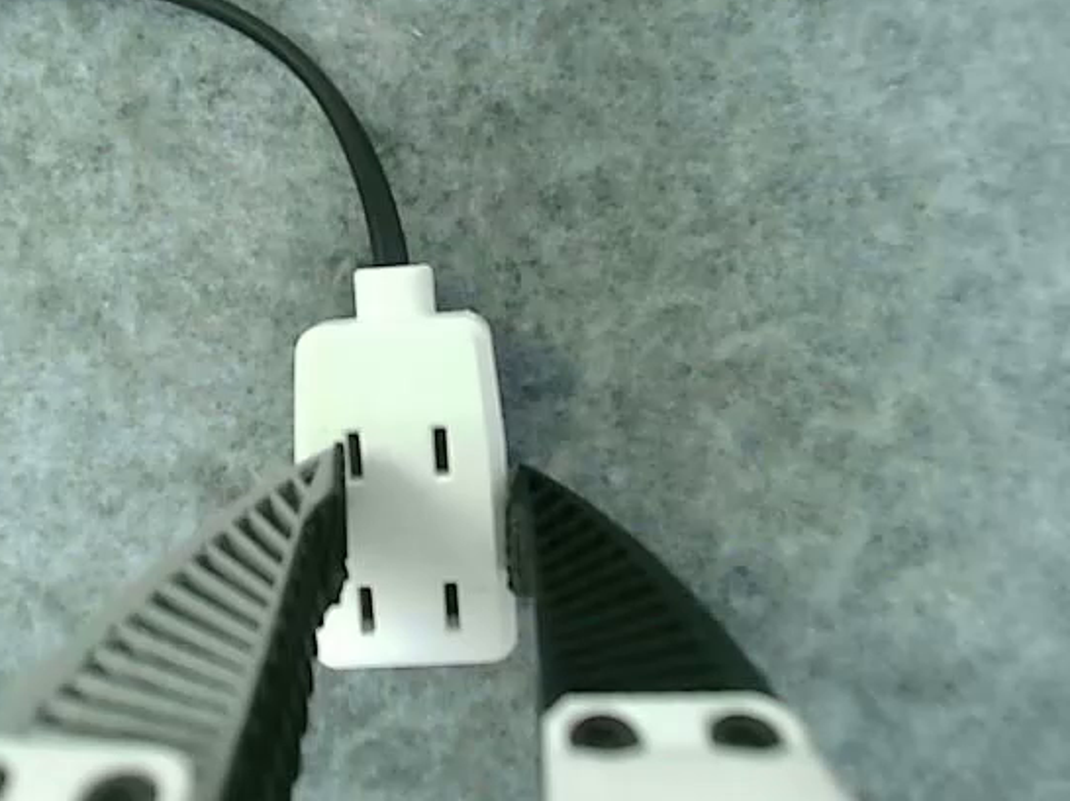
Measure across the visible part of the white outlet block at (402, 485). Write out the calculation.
Real span: about 5.5 cm
Edge pixels: (388, 268), (414, 667)
Span in pixels = sqrt((414 - 388)^2 + (667 - 268)^2) = 400 px
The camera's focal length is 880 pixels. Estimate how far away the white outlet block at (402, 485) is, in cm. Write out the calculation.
Depth = focal length * real span / span in pixels = 880 * 5.5 / 400 = 12.1 cm
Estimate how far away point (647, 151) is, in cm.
14.1
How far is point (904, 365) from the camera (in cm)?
14.7
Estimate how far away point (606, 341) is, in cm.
14.2
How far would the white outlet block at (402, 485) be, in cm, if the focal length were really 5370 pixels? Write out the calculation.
Depth = focal length * real span / span in pixels = 5370 * 5.5 / 400 = 73.8 cm
